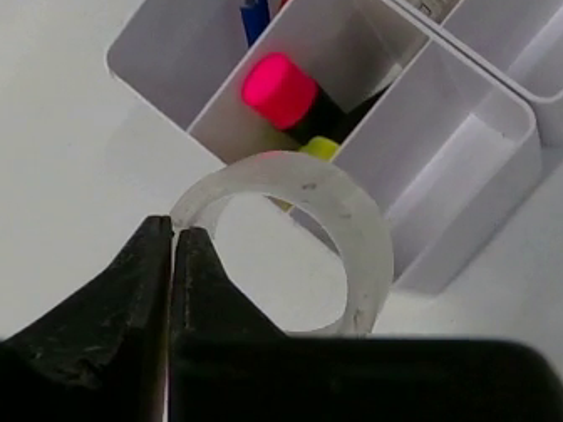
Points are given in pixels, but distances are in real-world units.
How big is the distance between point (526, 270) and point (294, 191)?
0.18 metres

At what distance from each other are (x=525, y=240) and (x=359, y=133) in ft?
0.35

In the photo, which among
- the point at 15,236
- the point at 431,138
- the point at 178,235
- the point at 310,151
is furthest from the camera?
the point at 15,236

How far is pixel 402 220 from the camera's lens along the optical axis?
34.6 centimetres

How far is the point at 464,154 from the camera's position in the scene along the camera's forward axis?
13.42 inches

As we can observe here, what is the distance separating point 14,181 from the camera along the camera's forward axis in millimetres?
475

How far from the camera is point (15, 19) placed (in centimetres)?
51.1

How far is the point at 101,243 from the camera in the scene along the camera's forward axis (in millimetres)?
428

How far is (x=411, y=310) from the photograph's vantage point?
339 mm

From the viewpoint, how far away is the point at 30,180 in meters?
0.47

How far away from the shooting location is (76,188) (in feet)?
1.47

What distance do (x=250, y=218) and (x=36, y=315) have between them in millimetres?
173

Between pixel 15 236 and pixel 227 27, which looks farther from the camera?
pixel 15 236

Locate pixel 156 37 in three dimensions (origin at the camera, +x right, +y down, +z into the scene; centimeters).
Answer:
(-5.7, -7.9, 29.1)

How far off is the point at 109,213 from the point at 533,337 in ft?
0.85

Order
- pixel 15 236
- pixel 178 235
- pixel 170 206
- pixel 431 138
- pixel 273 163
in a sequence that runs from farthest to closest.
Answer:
1. pixel 15 236
2. pixel 170 206
3. pixel 431 138
4. pixel 273 163
5. pixel 178 235

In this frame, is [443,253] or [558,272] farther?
[558,272]

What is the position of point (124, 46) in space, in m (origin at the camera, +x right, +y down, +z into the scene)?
(-0.070, -0.073, 0.283)

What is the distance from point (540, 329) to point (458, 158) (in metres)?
0.09

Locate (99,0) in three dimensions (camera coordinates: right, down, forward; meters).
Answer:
(-0.137, -0.159, 0.475)

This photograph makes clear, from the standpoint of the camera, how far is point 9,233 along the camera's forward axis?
466 millimetres

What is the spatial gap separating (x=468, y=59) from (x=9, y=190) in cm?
35.2
